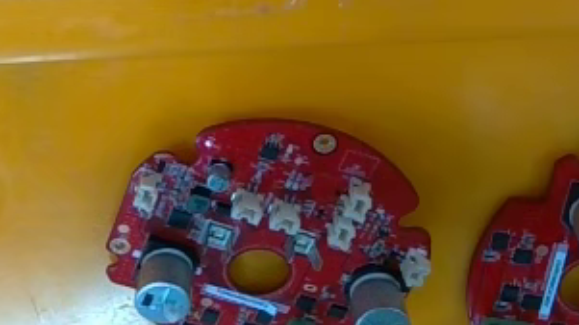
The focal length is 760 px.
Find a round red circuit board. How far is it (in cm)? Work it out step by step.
Pixel: (331, 208)
Edges: (110, 238), (427, 238)
Size in the image = 427 - 110 = 317 px
Physical size ≈ 9.4 cm
Distance from the camera = focal length * physical size / size in the image = 760 * 9.4 / 317 = 22.5 cm
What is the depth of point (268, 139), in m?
0.210
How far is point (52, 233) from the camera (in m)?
0.231
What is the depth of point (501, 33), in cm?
14.6
